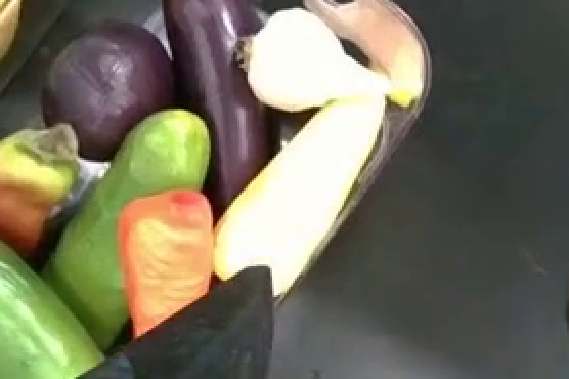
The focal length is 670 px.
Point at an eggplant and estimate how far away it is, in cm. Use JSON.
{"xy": [109, 85], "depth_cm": 29.4}
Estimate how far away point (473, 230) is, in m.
0.35
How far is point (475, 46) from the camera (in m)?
0.36
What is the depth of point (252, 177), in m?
0.32
